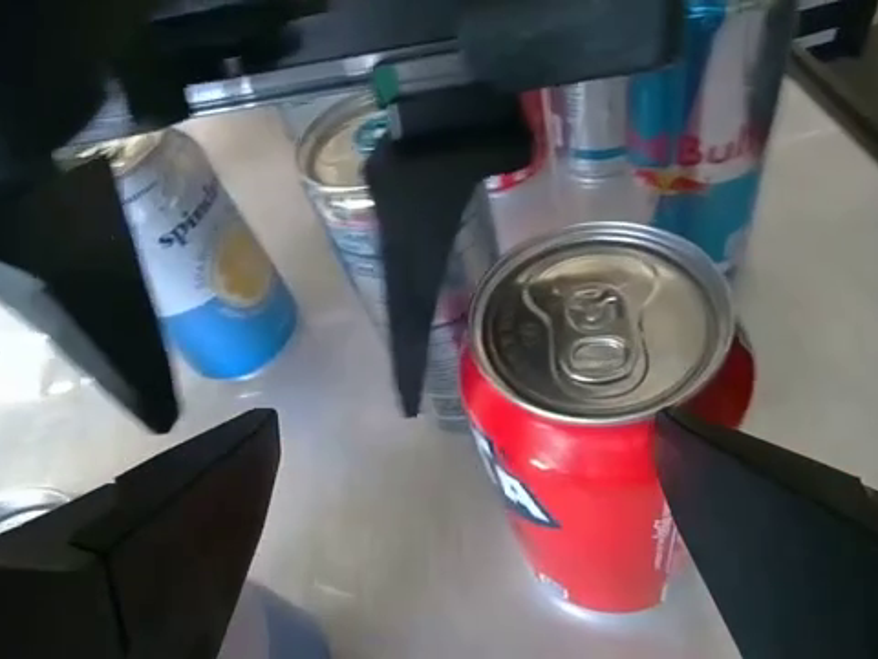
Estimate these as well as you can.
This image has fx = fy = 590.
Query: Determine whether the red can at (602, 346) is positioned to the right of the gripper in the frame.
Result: Yep
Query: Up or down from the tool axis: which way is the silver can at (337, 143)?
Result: To aim directly at the silver can at (337, 143), the end effector must shift, in its own frame, up.
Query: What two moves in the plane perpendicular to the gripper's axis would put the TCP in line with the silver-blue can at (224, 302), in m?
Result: The alignment correction needed for the silver-blue can at (224, 302) in the end effector's frame is 0.100m left and 0.023m down.
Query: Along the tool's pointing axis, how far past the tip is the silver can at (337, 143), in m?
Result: The axial distance from the jaws to the silver can at (337, 143) is 0.087m.
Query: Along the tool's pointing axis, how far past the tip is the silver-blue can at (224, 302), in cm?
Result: The gripper's remaining advance to be level with the silver-blue can at (224, 302) is 16.1cm.
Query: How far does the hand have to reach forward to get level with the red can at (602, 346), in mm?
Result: Measured along the approach axis, the fingertips are short of the red can at (602, 346) by 21mm.
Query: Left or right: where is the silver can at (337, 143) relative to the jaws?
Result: The side of the gripper that the silver can at (337, 143) is on is the left.
